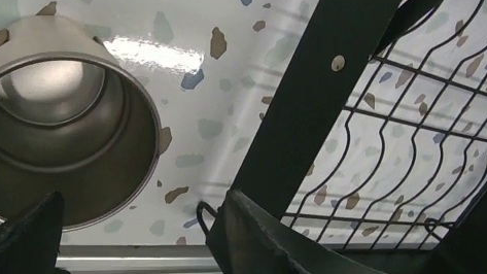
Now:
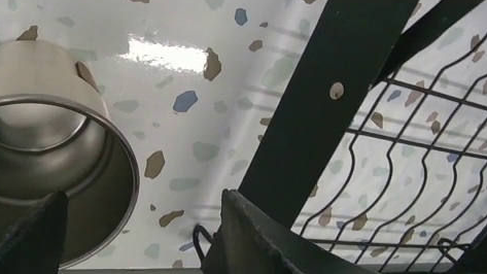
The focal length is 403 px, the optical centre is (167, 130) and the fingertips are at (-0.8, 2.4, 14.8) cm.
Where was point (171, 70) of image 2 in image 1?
[180, 49]
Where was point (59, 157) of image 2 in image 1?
[74, 129]
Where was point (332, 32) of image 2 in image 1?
[332, 9]
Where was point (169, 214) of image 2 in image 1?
[174, 191]
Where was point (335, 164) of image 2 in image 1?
[330, 143]
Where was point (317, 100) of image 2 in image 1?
[318, 74]
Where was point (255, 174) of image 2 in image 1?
[257, 152]
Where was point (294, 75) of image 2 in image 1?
[296, 54]
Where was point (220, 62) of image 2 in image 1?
[226, 41]
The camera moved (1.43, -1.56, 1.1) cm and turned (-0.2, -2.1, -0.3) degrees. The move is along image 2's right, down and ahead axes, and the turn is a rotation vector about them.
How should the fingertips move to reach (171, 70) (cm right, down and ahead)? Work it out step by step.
In image 1: (180, 49)
Lens distortion: small
Corrected for the turn = (180, 49) rotated by (0.2, 2.1, 0.3) degrees = (195, 47)
Parallax in x = 195 - 171 = 24 px
Pixels from centre = 195 - 167 = 28 px
Depth = (focal length * move right - pixels from centre * move ahead) / parallax = (403 * 1.43 - 28 * 1.1) / 24 = (576.29 - 30.8) / 24 = 545.49 / 24 = 22.7 cm
Right of the camera = (x - centre x) * depth / focal length = (171 - 167) * 22.7 / 403 = 0.2 cm
Down from the camera = (y - centre y) * depth / focal length = (70 - 130) * 22.7 / 403 = -3.4 cm
Offset = (right, down, depth) - fingertips = (0.2, -3.4, 22.7) - (-0.8, 2.4, 14.8) = (1.0, -5.8, 7.9) cm
Would closing now pinch that exact spot? no
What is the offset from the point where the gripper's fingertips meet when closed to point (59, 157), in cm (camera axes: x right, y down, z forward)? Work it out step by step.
In image 1: (74, 129)
Lens distortion: small
Corrected for the turn = (74, 129) rotated by (0.2, 2.1, 0.3) degrees = (89, 127)
Parallax in x = 89 - 59 = 30 px
Pixels from centre = 89 - 167 = -78 px
Depth = (focal length * move right - pixels from centre * move ahead) / parallax = (403 * 1.43 - (-78) * 1.1) / 30 = (576.29 - (-85.8)) / 30 = 662.09 / 30 = 22.1 cm
Right of the camera = (x - centre x) * depth / focal length = (59 - 167) * 22.1 / 403 = -5.9 cm
Down from the camera = (y - centre y) * depth / focal length = (157 - 130) * 22.1 / 403 = 1.5 cm
Offset = (right, down, depth) - fingertips = (-5.9, 1.5, 22.1) - (-0.8, 2.4, 14.8) = (-5.1, -0.9, 7.3) cm
Would closing now pinch that exact spot? no
